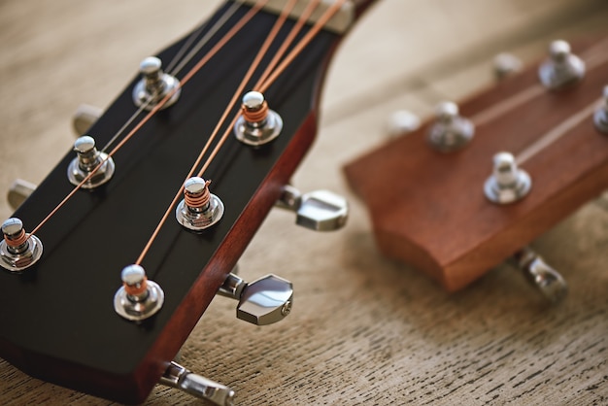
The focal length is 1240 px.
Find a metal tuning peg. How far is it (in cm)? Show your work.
Position in the image: (259, 298)
Opposite edges: (219, 290), (291, 304)
Size in the image = √((291 − 219)² + (304 − 290)²) = 73 px
Real size ≈ 3.0 cm
Depth = focal length × real size ÷ size in the image = 1240 × 3.0 ÷ 73 = 51.0 cm
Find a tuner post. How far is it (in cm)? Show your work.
Position in the image: (137, 295)
Opposite edges: (133, 264), (142, 320)
Size in the image = √((142 − 133)² + (320 − 264)²) = 57 px
Real size ≈ 2.2 cm
Depth = focal length × real size ÷ size in the image = 1240 × 2.2 ÷ 57 = 47.9 cm
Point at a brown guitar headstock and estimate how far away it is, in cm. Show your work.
Position in the image: (454, 181)
Opposite edges: (378, 243), (605, 101)
Size in the image = √((605 − 378)² + (243 − 101)²) = 268 px
Real size ≈ 13.0 cm
Depth = focal length × real size ÷ size in the image = 1240 × 13.0 ÷ 268 = 60.1 cm
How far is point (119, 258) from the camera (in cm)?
50.9
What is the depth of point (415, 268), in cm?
59.6
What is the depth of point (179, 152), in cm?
54.8
